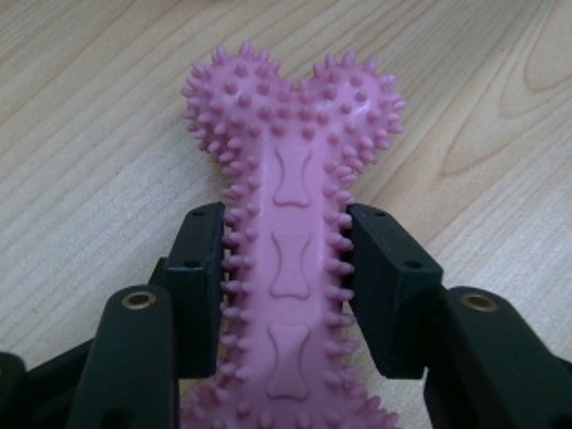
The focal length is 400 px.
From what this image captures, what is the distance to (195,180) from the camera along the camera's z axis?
127 millimetres

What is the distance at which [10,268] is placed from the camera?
0.373 feet

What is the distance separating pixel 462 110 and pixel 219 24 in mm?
91

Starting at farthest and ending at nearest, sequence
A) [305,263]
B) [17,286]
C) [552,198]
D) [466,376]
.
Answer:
[552,198]
[17,286]
[305,263]
[466,376]

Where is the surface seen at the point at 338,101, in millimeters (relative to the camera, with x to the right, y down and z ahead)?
(12, -26, 95)

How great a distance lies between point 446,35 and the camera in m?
0.148

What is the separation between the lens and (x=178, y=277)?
71mm

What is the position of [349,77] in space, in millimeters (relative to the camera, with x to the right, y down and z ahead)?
(15, -33, 96)

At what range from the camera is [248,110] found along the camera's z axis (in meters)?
0.092

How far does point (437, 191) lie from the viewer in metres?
0.132

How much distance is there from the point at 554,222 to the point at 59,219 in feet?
0.510

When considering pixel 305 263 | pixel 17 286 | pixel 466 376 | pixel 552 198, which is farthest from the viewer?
pixel 552 198

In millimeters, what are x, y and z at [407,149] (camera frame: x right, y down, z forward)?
(40, -21, 135)

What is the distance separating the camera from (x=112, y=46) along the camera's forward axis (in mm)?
137

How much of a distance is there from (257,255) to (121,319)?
0.099ft

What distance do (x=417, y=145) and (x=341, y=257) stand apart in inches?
2.50

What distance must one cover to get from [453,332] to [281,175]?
4.5 cm

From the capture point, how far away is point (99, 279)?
4.55 inches

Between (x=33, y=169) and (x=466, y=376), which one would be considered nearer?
(x=466, y=376)

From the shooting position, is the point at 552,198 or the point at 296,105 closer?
the point at 296,105

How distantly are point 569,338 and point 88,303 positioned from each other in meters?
0.140

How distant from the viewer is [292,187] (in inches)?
3.44

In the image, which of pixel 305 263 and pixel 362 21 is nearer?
pixel 305 263
